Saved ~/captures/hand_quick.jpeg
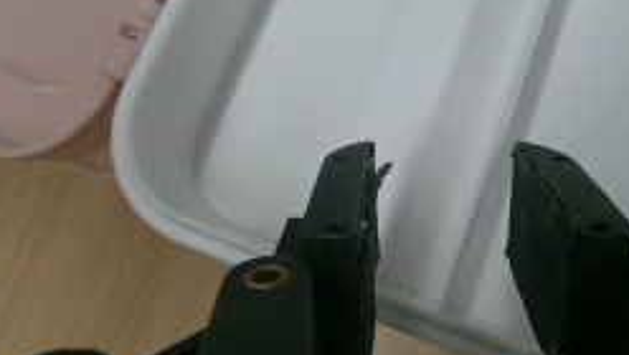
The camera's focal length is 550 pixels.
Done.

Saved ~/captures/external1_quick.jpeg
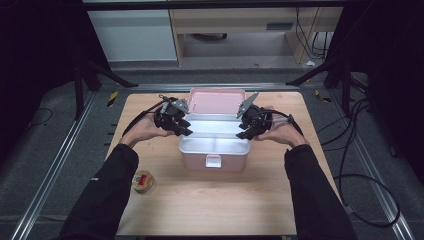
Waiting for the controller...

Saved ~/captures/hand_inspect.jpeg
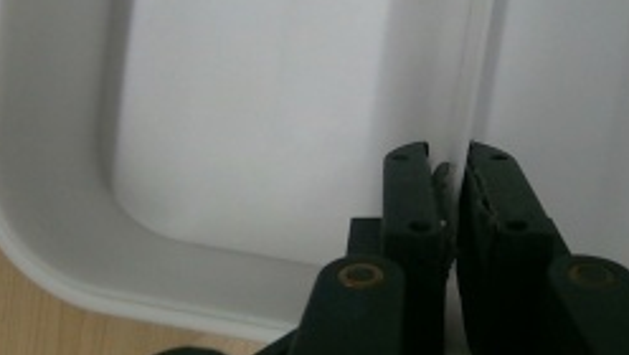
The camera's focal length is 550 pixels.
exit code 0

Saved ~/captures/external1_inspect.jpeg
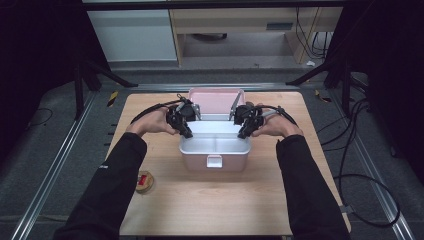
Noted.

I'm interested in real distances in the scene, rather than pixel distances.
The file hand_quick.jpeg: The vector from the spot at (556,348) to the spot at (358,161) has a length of four centimetres.
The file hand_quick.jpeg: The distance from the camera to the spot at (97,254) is twenty-six centimetres.
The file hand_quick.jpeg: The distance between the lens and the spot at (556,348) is eight centimetres.
